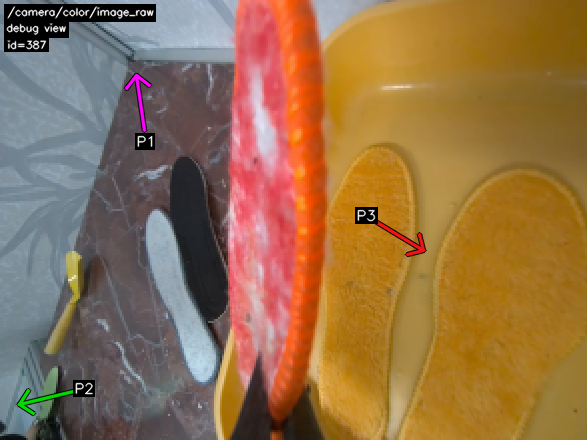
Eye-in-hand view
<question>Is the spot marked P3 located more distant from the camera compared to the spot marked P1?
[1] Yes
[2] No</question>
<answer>[2] No</answer>
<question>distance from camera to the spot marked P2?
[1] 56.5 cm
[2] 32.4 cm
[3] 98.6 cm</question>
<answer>[1] 56.5 cm</answer>
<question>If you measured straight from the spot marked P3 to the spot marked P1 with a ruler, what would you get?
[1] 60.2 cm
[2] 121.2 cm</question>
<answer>[1] 60.2 cm</answer>
